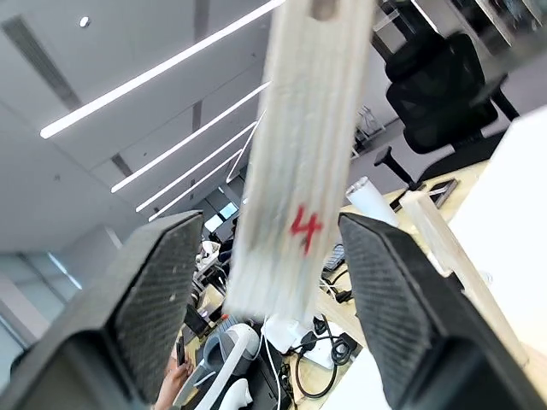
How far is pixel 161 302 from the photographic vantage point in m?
0.069

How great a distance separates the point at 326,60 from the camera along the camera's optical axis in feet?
0.327

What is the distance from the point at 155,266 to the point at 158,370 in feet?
0.093

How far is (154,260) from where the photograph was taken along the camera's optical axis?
6.6 centimetres

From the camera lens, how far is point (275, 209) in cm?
9.8

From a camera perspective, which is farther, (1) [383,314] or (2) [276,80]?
(2) [276,80]

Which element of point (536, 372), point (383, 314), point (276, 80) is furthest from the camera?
point (536, 372)

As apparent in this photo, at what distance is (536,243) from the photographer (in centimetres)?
41.8

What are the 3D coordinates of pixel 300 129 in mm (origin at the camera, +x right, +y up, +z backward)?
(11, 31, -98)

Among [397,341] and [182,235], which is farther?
[182,235]

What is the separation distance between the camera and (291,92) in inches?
3.86

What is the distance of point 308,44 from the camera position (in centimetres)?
9.9

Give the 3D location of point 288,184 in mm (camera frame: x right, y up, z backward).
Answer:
(6, 10, -98)

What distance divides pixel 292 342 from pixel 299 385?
0.095m

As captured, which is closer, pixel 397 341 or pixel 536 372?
pixel 397 341

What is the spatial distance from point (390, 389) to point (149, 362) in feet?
0.197

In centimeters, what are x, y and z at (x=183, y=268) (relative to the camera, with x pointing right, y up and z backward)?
(-3.0, -1.9, -8.7)

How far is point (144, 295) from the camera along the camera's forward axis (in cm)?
6.1

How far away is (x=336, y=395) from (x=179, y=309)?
0.509m

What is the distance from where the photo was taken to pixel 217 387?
60.1 centimetres

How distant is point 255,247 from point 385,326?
5.0cm

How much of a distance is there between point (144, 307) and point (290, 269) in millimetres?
54

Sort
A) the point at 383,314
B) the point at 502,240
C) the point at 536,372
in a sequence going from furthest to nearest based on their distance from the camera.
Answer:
the point at 502,240, the point at 536,372, the point at 383,314
